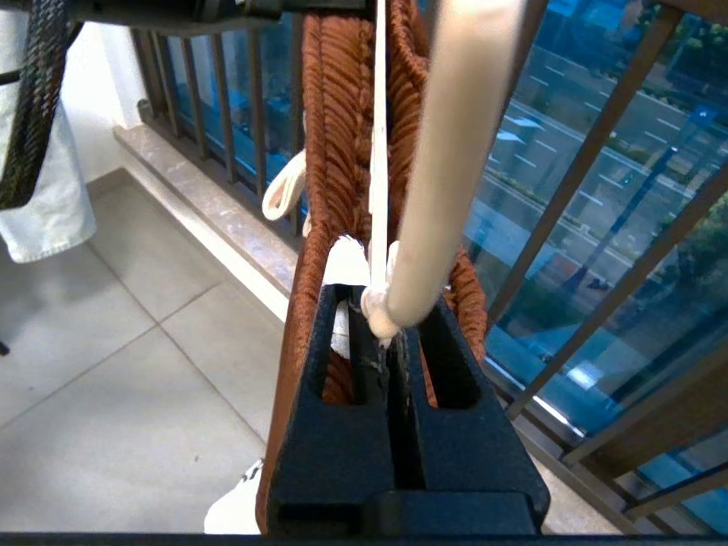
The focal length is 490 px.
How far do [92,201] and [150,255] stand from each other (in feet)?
1.182

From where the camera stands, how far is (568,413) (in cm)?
93.7

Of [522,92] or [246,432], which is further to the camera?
[246,432]

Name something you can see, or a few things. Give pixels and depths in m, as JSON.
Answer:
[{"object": "tiled floor", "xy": [75, 395], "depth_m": 1.279}]

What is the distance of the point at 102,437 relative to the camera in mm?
1221

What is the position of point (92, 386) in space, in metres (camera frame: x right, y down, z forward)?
(-0.754, 0.316, 1.302)

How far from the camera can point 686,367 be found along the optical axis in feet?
2.287

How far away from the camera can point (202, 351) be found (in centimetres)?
139.8

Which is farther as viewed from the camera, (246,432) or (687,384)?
(246,432)

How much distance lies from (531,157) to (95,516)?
3.981ft

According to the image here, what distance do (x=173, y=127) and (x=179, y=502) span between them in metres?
1.053

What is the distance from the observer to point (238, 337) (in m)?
1.435

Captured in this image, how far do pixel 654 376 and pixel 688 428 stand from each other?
0.087 meters

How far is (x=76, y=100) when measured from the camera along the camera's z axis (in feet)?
4.582

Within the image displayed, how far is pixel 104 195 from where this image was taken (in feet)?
5.678

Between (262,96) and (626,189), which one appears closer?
(626,189)

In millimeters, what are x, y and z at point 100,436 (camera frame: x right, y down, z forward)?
(-688, 427, 1221)

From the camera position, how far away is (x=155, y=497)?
114.5 cm
